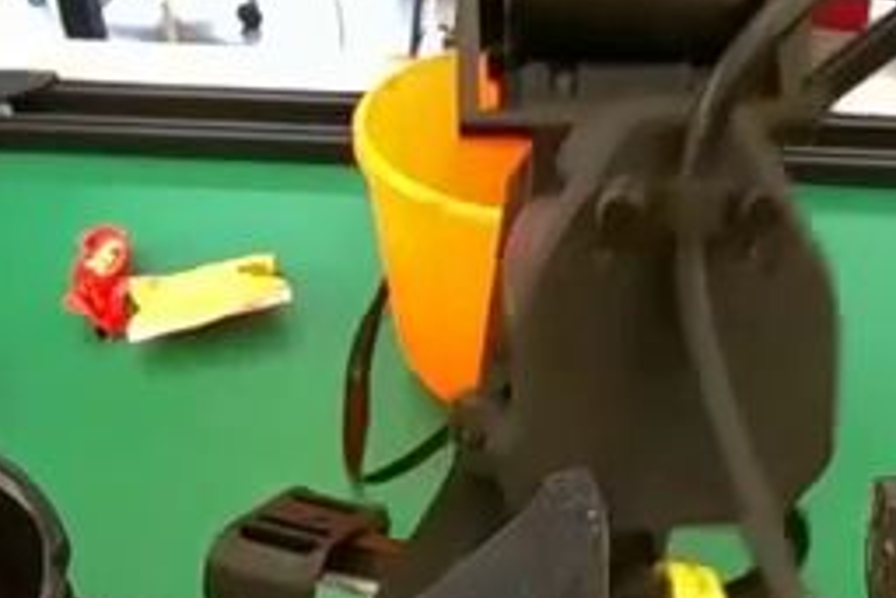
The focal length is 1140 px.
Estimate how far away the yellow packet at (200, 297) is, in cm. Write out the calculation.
True size ≈ 7.6 cm
Edges: (133, 310), (284, 281)
Apparent size = √((284 − 133)² + (310 − 281)²) = 154 px
Distance from the camera = focal length × true size / apparent size = 1140 × 7.6 / 154 = 56.3 cm
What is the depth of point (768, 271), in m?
0.20
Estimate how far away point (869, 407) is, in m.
0.56
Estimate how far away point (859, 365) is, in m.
0.59
